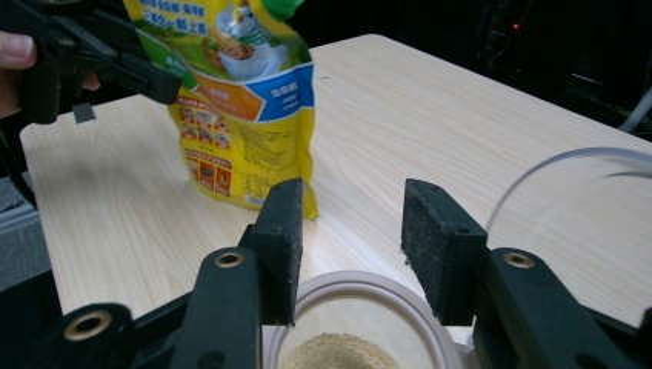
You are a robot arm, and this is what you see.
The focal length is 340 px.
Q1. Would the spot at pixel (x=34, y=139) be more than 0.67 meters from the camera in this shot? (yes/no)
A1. No.

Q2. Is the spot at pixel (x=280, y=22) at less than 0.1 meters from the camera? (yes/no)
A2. No.

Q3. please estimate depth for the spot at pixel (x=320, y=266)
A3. 0.263 meters.

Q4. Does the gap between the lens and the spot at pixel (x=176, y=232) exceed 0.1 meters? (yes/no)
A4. Yes.

